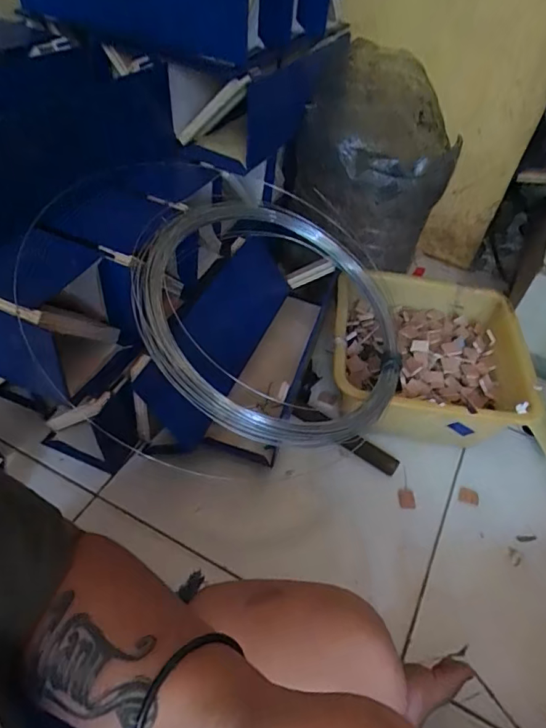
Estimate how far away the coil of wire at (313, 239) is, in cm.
58.3
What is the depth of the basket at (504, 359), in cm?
70.7
